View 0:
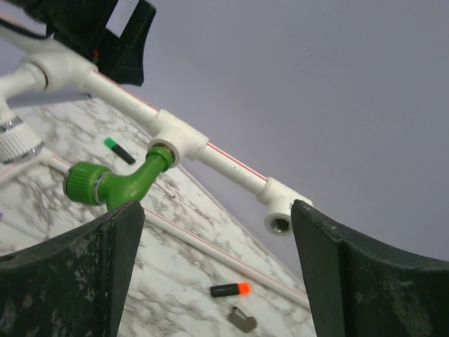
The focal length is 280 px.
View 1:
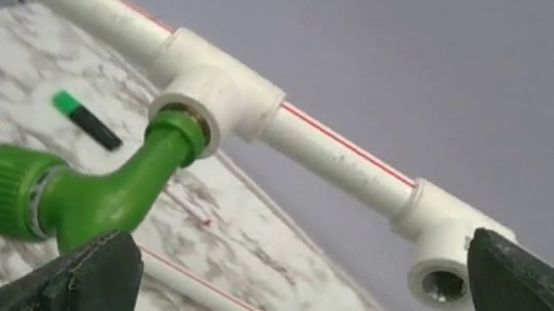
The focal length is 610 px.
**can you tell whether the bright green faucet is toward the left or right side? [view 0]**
left

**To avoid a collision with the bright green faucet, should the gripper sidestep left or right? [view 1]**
right

